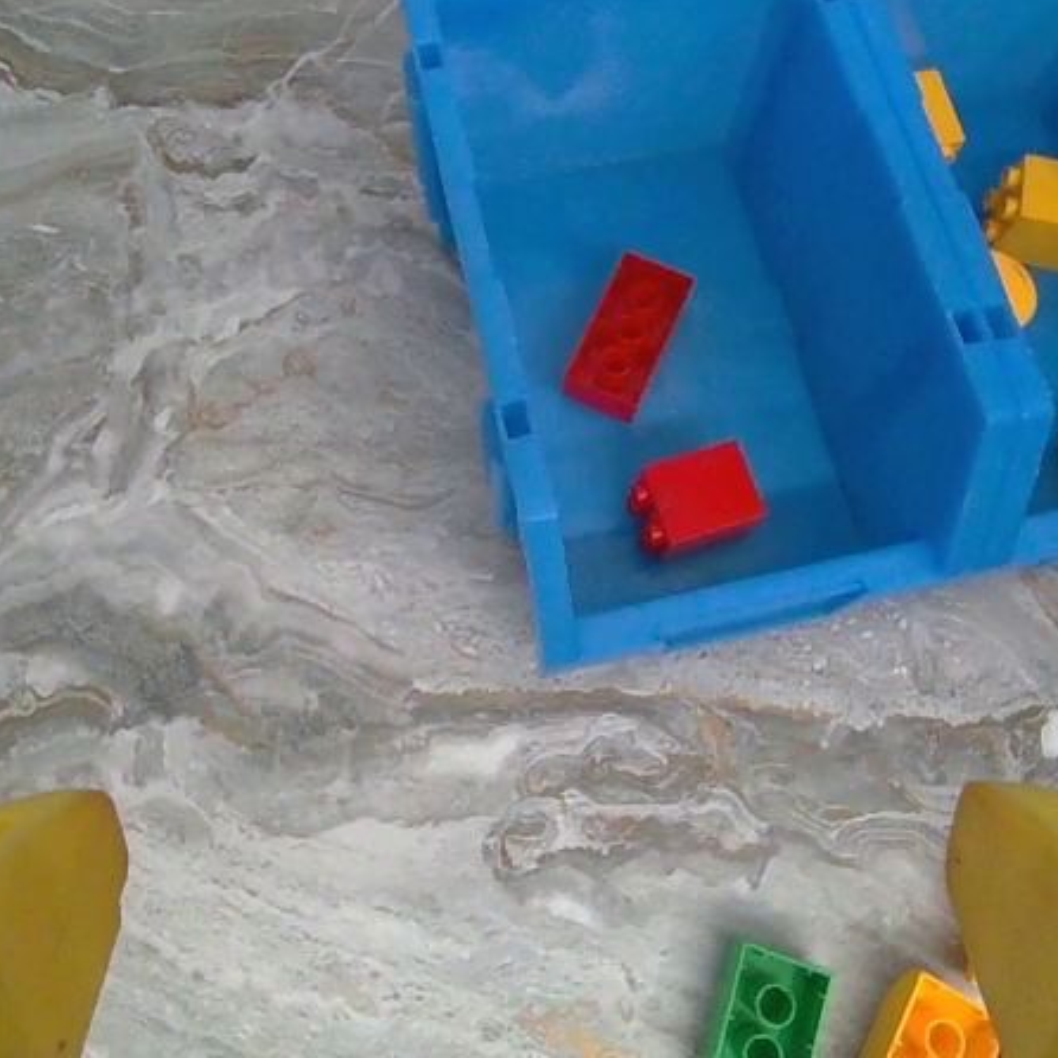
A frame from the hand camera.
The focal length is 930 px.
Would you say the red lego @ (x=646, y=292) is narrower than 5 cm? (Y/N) Y.
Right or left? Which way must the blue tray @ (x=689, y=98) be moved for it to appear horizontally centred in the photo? Left.
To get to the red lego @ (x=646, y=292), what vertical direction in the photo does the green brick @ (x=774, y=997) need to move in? Up.
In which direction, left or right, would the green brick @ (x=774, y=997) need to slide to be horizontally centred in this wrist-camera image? Left.
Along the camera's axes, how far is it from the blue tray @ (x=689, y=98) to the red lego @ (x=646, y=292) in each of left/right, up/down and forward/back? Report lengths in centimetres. Left by 2.0 cm, down by 8.5 cm and back by 0.9 cm.
